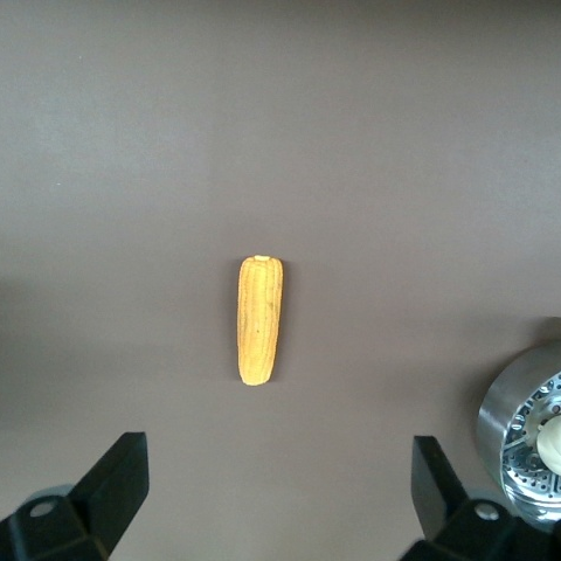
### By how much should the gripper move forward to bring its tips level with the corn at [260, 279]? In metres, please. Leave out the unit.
0.358

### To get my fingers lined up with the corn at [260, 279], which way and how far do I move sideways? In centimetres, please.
4.7 left

